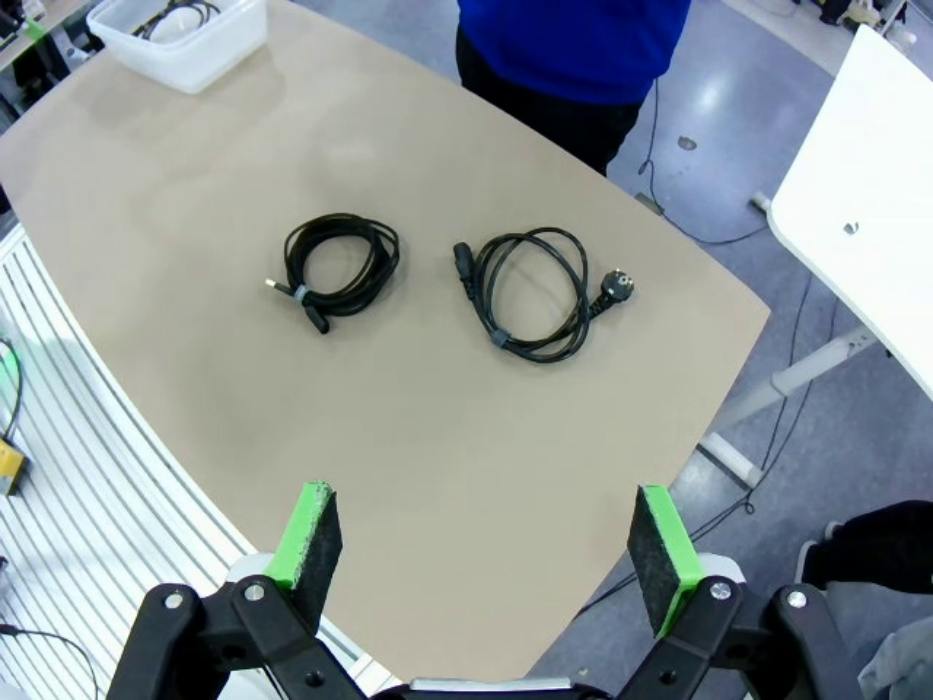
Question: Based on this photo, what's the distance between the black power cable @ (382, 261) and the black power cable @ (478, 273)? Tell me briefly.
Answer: Roughly 10.8 cm in a straight line.

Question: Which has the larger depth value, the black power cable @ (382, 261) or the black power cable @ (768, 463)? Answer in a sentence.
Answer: The black power cable @ (768, 463) is further.

